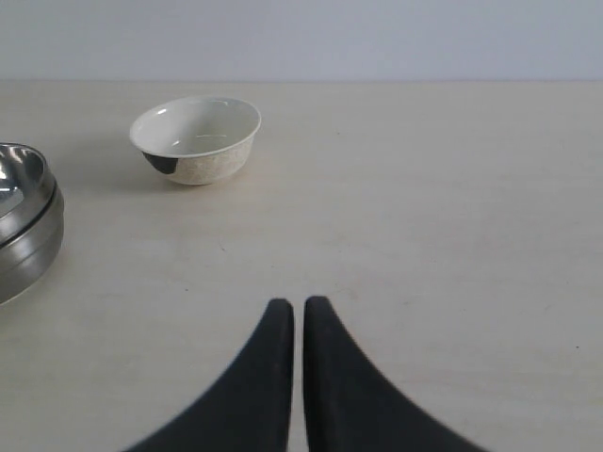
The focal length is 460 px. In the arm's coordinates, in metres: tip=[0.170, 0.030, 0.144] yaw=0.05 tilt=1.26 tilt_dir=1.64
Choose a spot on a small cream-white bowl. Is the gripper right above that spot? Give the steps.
Small cream-white bowl: at (195, 140)
Where the gripper would land: below the image
Error right in the image ≈ -0.117 m
Error up in the image ≈ 0.366 m
Image right, in the arm's axes = (cos(yaw), sin(yaw)) = (cos(0.05), sin(0.05)) = (0.999, 0.050)
Image up, in the arm's axes = (-sin(yaw), cos(yaw)) = (-0.050, 0.999)
Move = error right * image right + error up * image up = -0.117 * (0.999, 0.050) + 0.366 * (-0.050, 0.999) = (-0.135, 0.360) m
Target = tip + move = (0.170, 0.030) + (-0.135, 0.360) = (0.035, 0.390) m
Distance to move = sqrt((-0.135)^2 + 0.360^2) = 0.384 m
Lined up (within 0.02 m)? 0.384 >= 0.02, so no
